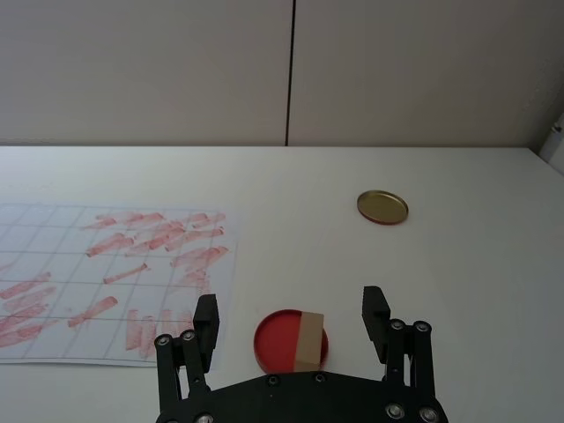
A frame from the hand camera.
more remote of the stamp at [307, 341] and the white counter at [457, 283]: The white counter
real distance the white counter at [457, 283] to the round gold metal lid at [382, 207]: 130 mm
width of the round gold metal lid at [382, 207]: 68 mm
range to the round gold metal lid at [382, 207]: 448 mm
